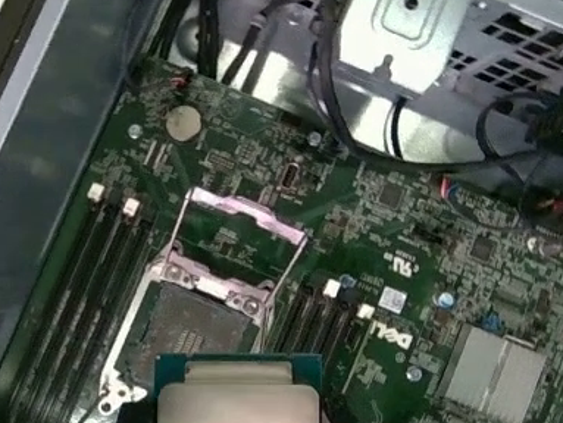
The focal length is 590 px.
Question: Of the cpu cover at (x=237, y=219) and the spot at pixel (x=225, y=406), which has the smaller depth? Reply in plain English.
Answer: The spot at pixel (x=225, y=406) is nearer the lens.

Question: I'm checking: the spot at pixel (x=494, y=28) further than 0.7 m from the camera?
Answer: No.

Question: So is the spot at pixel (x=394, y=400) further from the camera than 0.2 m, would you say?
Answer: Yes.

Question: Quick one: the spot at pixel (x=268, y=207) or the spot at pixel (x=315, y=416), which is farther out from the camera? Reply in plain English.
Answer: The farther one is the spot at pixel (x=268, y=207).

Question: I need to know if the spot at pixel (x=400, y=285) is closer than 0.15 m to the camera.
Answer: No.

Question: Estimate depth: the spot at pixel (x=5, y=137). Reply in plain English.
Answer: It's 0.169 m away.

